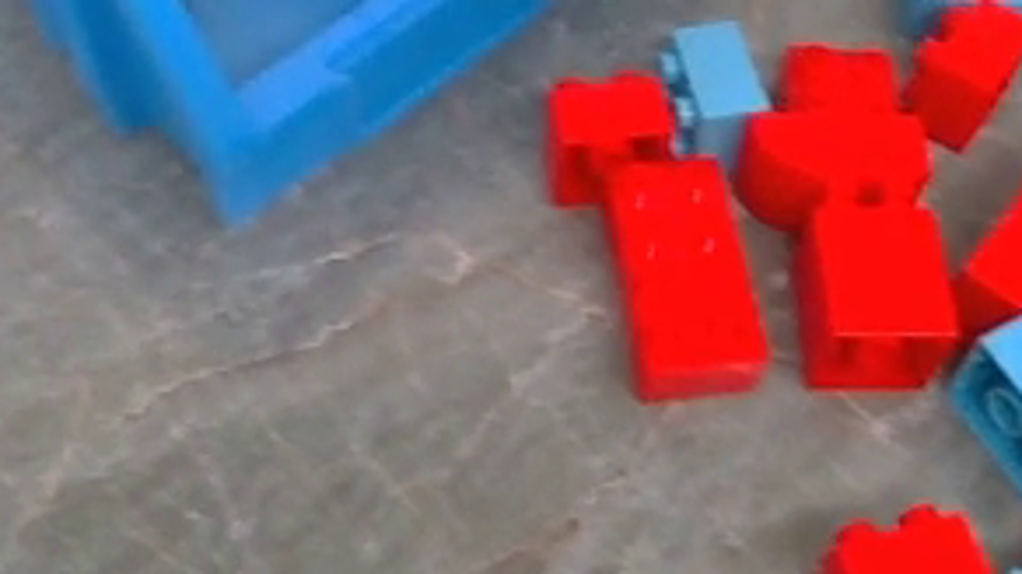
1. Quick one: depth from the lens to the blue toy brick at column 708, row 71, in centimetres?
38.2 cm
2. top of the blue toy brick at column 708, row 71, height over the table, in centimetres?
3.2 cm
